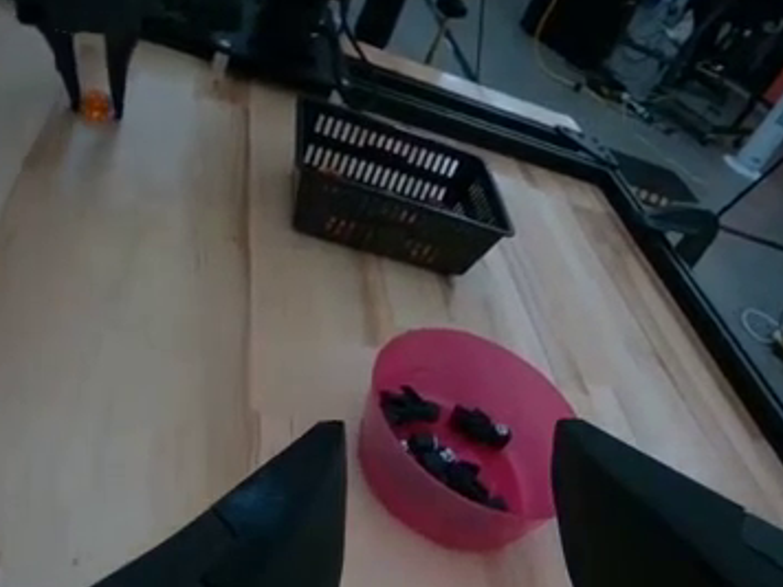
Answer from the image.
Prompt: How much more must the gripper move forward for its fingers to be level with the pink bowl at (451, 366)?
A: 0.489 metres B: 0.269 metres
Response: B: 0.269 metres

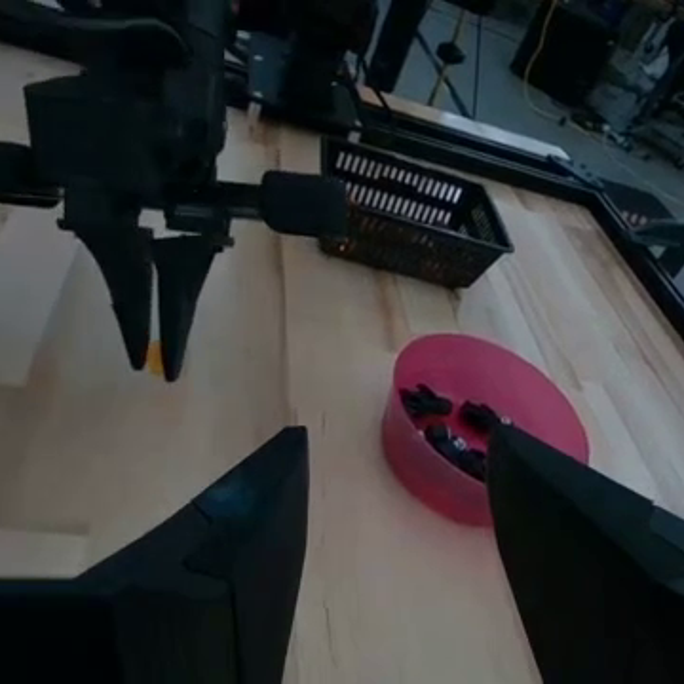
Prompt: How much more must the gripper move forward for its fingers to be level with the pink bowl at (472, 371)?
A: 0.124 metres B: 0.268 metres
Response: B: 0.268 metres

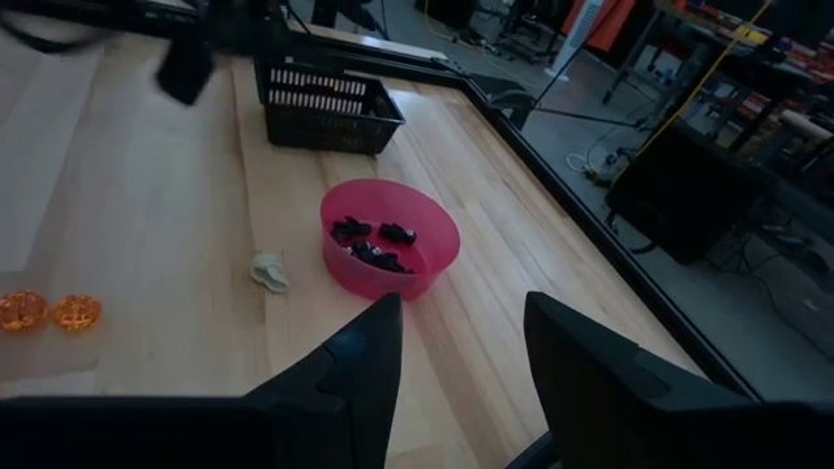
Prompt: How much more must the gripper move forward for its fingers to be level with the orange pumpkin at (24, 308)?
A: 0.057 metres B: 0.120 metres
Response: B: 0.120 metres

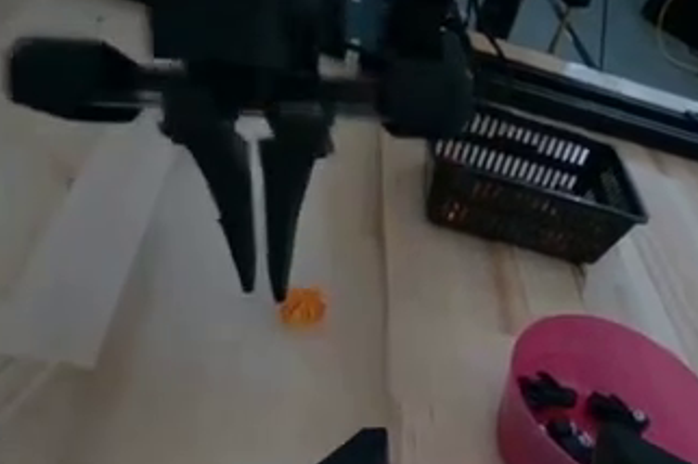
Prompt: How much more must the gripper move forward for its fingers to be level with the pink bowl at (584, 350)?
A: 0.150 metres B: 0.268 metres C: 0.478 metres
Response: B: 0.268 metres

